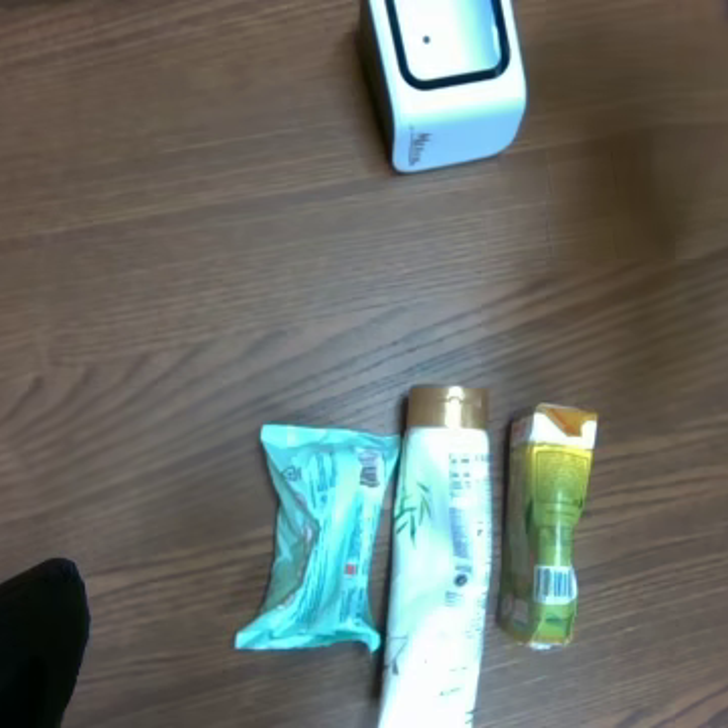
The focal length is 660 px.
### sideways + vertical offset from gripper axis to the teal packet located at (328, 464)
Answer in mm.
Left: 53 millimetres, then down: 148 millimetres.

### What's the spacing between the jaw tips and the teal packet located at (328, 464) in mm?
Around 295 millimetres.

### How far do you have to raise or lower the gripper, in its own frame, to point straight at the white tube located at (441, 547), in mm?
Down: 182 millimetres.

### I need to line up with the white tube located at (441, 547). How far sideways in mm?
Right: 12 millimetres.

